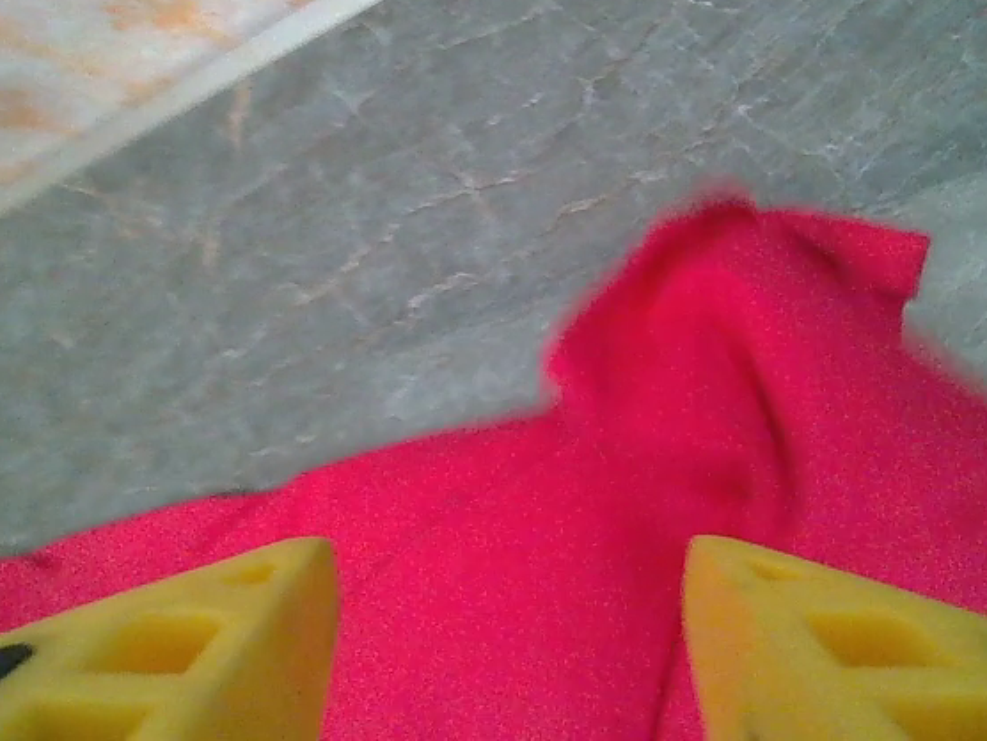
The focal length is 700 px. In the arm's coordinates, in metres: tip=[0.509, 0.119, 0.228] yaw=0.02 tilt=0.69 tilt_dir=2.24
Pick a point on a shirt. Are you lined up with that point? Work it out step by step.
Shirt: pixel (696, 370)
Going straight down, the gripper lands at: (723, 441)
Error right in the image ≈ -0.008 m
Error up in the image ≈ 0.025 m
Image right, in the arm's axes = (cos(yaw), sin(yaw)) = (cos(0.02), sin(0.02)) = (1.000, 0.020)
Image up, in the arm's axes = (-sin(yaw), cos(yaw)) = (-0.020, 1.000)
Move = error right × image right + error up × image up = -0.008 × (1.000, 0.020) + 0.025 × (-0.020, 1.000) = (-0.009, 0.025) m
New position = tip + move = (0.509, 0.119) + (-0.009, 0.025) = (0.500, 0.144) m
Distance to move = √((-0.009)² + 0.025²) = 0.027 m
Lined up (within 0.02 m)? 0.027 ≥ 0.02, so no
